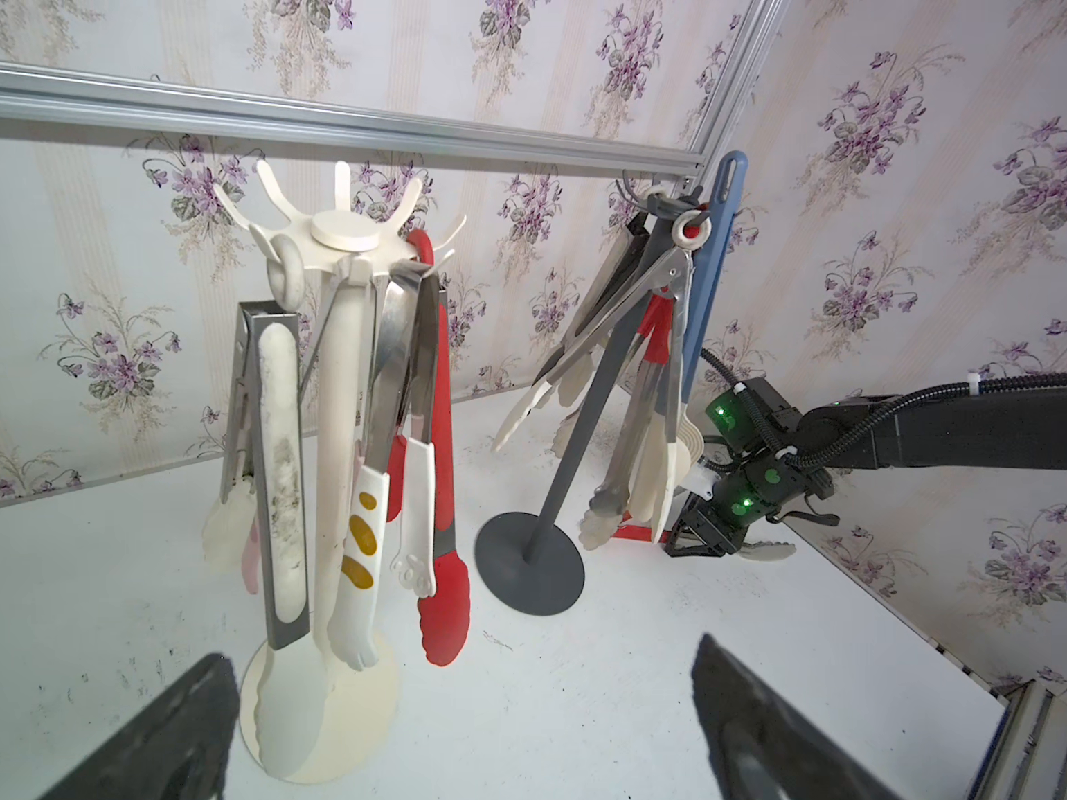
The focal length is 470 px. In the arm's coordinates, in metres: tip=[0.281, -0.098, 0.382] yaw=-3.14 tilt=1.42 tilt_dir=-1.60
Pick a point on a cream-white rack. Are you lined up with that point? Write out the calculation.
Cream-white rack: at (342, 234)
Where the gripper would land if lowered straight down: below the image
Offset right in the image ≈ -0.053 m
Offset up in the image ≈ 0.131 m
Image right, in the arm's axes = (cos(yaw), sin(yaw)) = (cos(-3.14), sin(-3.14)) = (-1.000, -0.002)
Image up, in the arm's axes = (-sin(yaw), cos(yaw)) = (0.002, -1.000)
Move = offset right * image right + offset up * image up = -0.053 * (-1.000, -0.002) + 0.131 * (0.002, -1.000) = (0.053, -0.131) m
New position = tip + move = (0.281, -0.098) + (0.053, -0.131) = (0.334, -0.229) m
Distance to move = sqrt(0.053^2 + (-0.131)^2) = 0.141 m
Lined up (within 0.02 m)? 0.141 >= 0.02, so no
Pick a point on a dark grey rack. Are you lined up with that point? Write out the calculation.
Dark grey rack: at (573, 461)
Where the gripper would land if lowered straight down: below the image
Offset right in the image ≈ 0.148 m
Offset up in the image ≈ 0.313 m
Image right, in the arm's axes = (cos(yaw), sin(yaw)) = (cos(-3.14), sin(-3.14)) = (-1.000, -0.002)
Image up, in the arm's axes = (-sin(yaw), cos(yaw)) = (0.002, -1.000)
Move = offset right * image right + offset up * image up = 0.148 * (-1.000, -0.002) + 0.313 * (0.002, -1.000) = (-0.147, -0.313) m
New position = tip + move = (0.281, -0.098) + (-0.147, -0.313) = (0.134, -0.411) m
Distance to move = sqrt((-0.147)^2 + (-0.313)^2) = 0.346 m
Lined up (within 0.02 m)? 0.346 >= 0.02, so no
